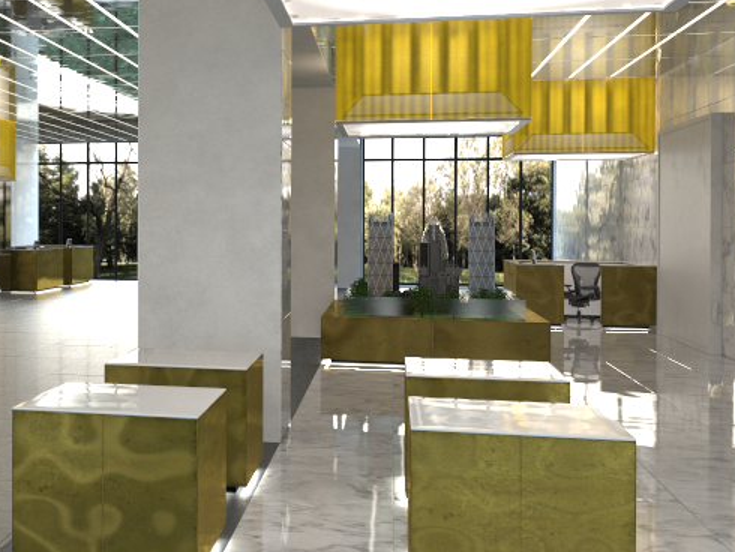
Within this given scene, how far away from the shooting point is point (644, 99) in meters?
33.1

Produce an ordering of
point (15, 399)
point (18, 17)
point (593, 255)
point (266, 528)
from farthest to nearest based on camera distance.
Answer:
point (593, 255) > point (18, 17) > point (15, 399) > point (266, 528)

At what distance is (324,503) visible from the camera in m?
11.6

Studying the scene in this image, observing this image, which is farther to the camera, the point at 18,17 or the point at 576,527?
the point at 18,17

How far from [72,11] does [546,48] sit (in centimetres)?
1050

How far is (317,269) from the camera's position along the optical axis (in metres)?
28.4

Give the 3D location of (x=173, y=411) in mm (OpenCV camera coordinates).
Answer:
(-1287, 927, 8724)

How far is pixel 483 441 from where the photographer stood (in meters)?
8.53

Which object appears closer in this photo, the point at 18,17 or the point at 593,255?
the point at 18,17

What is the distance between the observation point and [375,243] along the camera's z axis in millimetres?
25086

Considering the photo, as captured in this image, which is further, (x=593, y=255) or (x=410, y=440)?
(x=593, y=255)

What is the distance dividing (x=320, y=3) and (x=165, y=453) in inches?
151

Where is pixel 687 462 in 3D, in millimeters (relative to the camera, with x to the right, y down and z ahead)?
(3102, 1900, 14738)

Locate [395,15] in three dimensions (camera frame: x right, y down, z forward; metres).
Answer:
(0.21, -2.14, 11.00)

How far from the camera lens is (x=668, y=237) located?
31043 millimetres

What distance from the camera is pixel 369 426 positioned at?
16.1m

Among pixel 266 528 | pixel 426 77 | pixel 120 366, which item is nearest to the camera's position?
pixel 266 528

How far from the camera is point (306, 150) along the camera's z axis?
28.3 m

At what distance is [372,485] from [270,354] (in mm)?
2577

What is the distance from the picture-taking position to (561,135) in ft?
109

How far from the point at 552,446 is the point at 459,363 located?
406cm

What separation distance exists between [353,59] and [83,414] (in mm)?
14594

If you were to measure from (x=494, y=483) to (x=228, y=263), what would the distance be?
6611 mm
